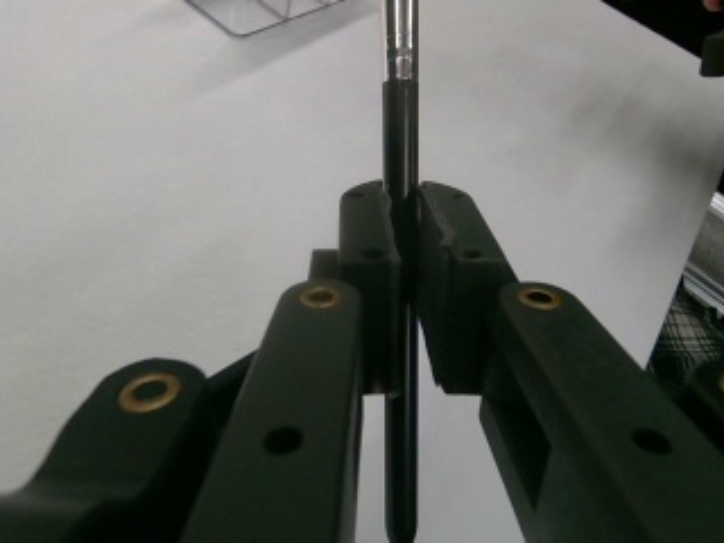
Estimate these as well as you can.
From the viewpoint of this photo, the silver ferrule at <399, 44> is 9.4 cm away.
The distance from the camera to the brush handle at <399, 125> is 9.8 cm.
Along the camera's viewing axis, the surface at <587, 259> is 27.6 cm out.
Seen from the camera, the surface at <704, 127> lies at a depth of 39.9 cm.
